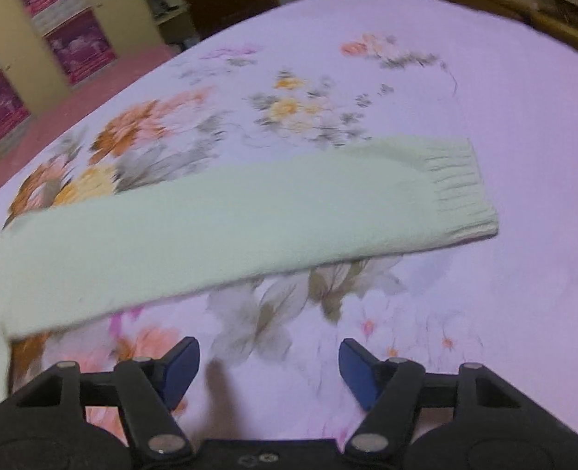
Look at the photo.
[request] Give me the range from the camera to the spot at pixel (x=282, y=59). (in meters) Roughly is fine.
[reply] approximately 0.33 meters
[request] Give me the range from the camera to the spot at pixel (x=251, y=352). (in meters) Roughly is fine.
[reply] approximately 0.15 meters
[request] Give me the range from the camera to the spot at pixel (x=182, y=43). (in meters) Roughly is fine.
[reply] approximately 2.46 meters
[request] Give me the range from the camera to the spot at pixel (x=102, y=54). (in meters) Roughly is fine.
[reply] approximately 1.93 meters
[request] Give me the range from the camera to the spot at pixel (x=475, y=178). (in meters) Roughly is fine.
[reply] approximately 0.17 meters
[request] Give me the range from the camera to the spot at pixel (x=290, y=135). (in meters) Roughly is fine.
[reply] approximately 0.24 meters
